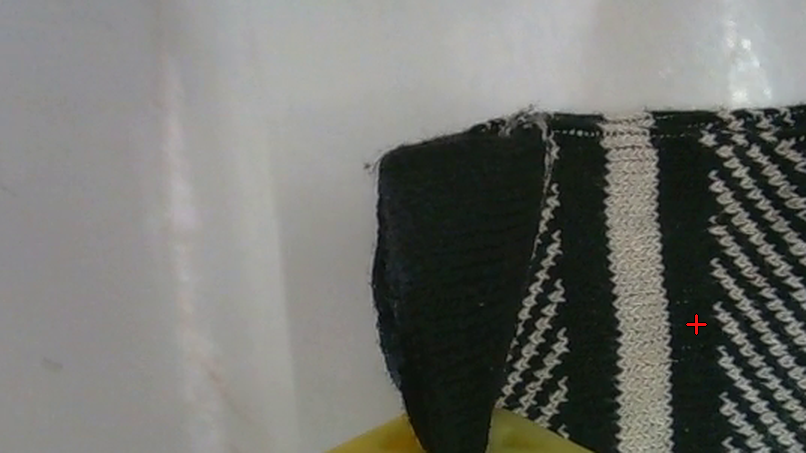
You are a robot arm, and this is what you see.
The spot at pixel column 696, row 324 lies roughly 2 in from the fingertips.
